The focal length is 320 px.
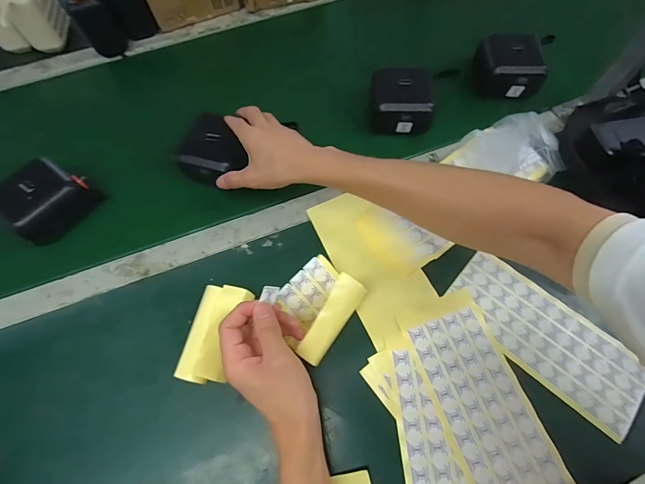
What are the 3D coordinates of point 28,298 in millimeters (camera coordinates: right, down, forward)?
(-355, 69, 392)

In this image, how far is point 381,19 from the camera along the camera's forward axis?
2.178 feet

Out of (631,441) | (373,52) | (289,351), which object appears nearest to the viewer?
(289,351)

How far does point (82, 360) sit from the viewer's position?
1.151 ft

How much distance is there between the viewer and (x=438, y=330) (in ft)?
1.19

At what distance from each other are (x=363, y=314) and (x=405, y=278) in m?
0.07

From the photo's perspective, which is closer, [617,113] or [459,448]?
[459,448]

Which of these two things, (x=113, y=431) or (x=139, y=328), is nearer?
(x=113, y=431)

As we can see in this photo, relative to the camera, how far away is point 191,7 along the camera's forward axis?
576mm

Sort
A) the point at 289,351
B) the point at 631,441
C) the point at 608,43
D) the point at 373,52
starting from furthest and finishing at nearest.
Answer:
the point at 373,52, the point at 608,43, the point at 631,441, the point at 289,351

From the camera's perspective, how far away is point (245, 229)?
1.403ft

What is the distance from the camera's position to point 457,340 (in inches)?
14.12

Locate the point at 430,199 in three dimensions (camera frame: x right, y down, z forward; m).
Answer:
(0.102, -0.040, 0.305)

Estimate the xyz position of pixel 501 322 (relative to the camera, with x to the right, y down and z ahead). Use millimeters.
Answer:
(202, 91, 366)

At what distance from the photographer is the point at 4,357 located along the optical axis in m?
0.35

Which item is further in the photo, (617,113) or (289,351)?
(617,113)

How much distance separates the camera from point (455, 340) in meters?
0.36

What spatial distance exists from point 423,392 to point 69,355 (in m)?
0.38

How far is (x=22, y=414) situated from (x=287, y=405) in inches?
11.38

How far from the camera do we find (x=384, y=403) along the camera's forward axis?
33.7 cm

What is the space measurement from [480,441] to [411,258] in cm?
19.6

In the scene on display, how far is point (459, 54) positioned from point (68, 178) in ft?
2.34

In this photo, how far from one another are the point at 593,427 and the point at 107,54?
33.50 inches
